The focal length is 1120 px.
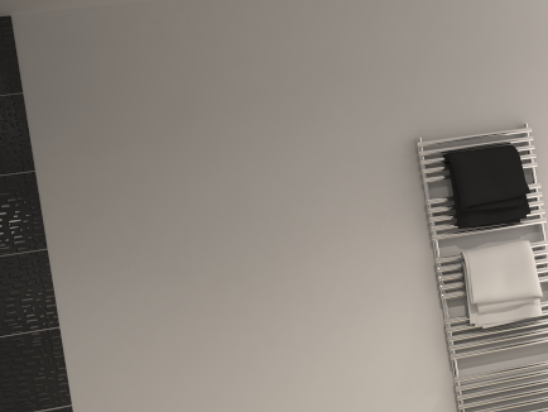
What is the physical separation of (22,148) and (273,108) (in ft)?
2.98

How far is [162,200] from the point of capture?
4161mm

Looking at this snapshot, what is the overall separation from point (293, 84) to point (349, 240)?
627 mm

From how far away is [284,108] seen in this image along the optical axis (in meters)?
4.25

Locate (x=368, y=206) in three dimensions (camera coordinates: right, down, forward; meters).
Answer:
(0.36, 0.00, 4.27)

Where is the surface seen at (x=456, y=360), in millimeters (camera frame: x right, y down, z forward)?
(699, 595, 4242)

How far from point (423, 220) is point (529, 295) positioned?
50 cm

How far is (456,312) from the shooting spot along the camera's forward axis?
4.28m

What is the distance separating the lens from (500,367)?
4287 mm

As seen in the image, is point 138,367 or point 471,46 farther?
point 471,46

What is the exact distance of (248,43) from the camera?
4.25 m

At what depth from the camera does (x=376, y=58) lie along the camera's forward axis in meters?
4.31

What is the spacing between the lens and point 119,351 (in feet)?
13.4

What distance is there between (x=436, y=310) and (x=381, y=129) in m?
0.73

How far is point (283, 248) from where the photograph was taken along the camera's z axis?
166 inches

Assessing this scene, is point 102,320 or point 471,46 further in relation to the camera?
point 471,46

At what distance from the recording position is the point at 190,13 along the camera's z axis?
4.23 m

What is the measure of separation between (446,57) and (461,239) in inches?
28.1

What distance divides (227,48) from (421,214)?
3.15 ft

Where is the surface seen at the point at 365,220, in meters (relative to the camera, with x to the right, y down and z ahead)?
(0.35, 0.06, 4.26)
